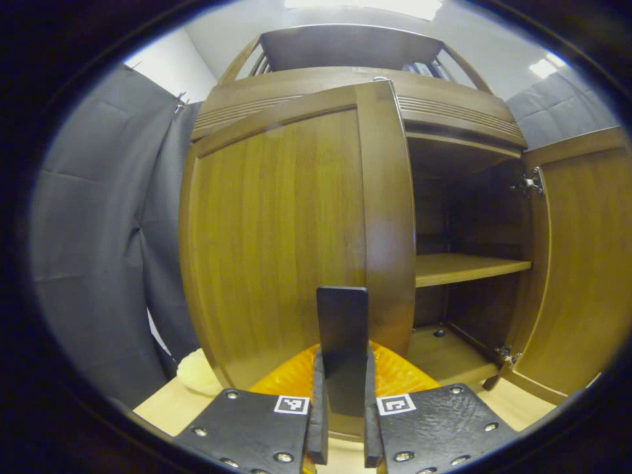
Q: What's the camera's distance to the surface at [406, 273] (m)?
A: It's 0.139 metres away.
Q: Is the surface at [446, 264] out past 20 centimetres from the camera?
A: Yes.
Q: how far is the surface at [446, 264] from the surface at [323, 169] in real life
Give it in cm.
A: Somewhere around 30.7 centimetres.
